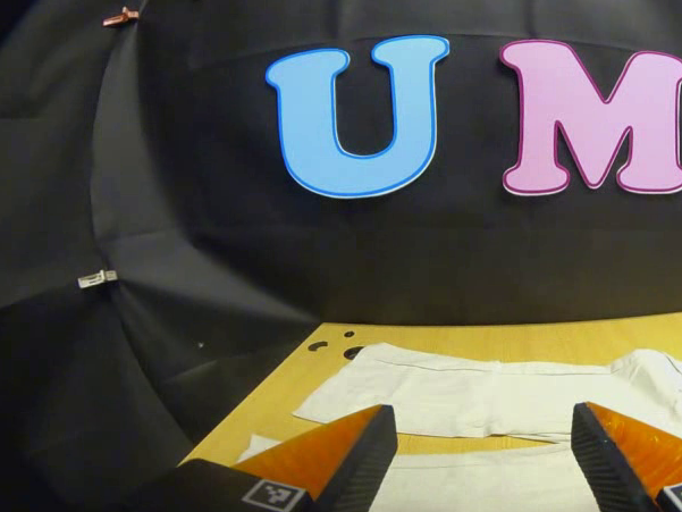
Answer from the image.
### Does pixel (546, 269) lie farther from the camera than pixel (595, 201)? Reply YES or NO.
YES.

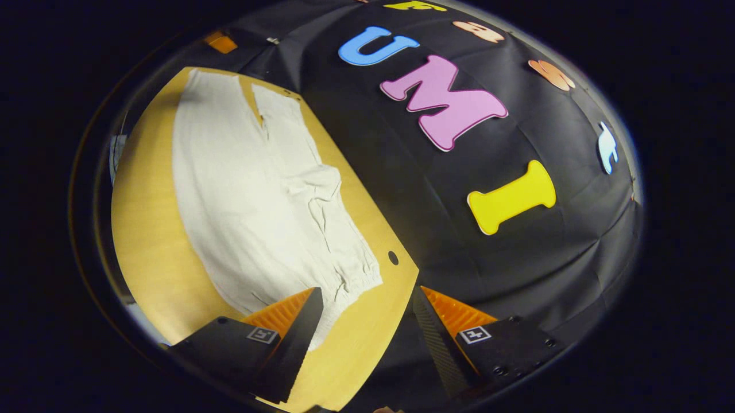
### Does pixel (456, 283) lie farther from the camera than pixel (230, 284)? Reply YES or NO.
YES.

